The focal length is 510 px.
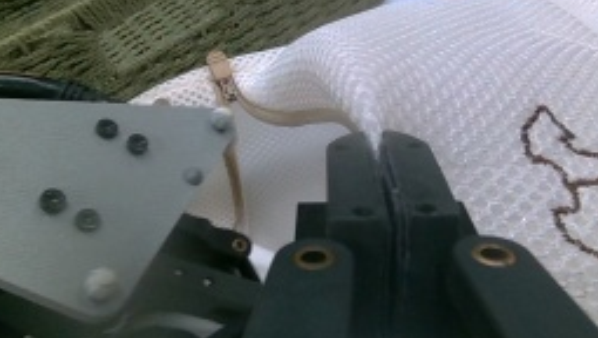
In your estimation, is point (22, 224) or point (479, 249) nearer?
point (479, 249)

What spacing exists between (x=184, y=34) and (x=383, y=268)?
0.284 metres

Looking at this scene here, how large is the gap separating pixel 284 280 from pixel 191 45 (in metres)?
0.295

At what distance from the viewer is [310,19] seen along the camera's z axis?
1.281 ft

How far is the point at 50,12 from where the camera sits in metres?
0.504

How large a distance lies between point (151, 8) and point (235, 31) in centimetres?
6.2

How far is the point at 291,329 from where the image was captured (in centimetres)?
5.9

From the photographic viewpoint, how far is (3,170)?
0.358 feet

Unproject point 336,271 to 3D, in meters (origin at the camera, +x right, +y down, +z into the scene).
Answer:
(0.005, 0.014, 0.069)

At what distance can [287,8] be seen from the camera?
370 mm

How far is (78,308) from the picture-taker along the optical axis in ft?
0.354

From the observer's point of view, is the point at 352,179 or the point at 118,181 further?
the point at 118,181

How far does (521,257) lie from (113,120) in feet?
0.320

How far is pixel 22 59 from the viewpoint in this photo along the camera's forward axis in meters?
0.280

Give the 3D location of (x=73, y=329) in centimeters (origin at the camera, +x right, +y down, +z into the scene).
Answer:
(-5.9, 4.2, 14.0)

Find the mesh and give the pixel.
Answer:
(594, 41)

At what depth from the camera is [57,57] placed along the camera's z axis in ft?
0.952

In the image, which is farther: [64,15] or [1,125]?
[64,15]
